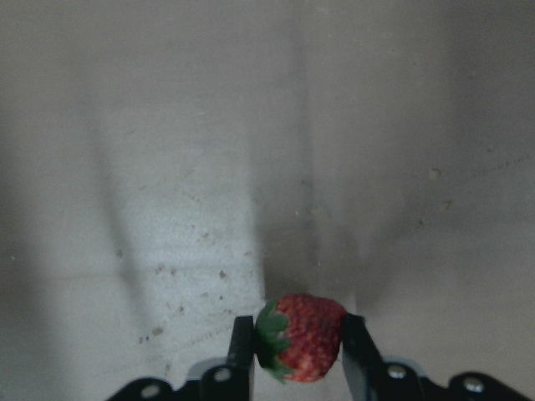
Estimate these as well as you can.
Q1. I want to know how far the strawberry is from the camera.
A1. 14.6 centimetres.

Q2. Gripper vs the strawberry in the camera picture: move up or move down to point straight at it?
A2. Up.

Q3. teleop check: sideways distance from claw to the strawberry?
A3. 0.1 centimetres left.

